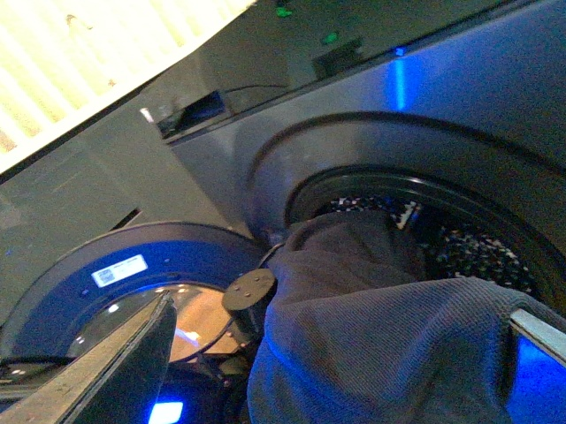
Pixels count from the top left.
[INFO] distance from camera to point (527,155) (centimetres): 24.0
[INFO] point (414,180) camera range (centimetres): 32.5
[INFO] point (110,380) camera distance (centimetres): 6.6
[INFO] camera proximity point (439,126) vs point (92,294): point (439,126)
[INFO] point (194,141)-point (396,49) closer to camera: point (396,49)
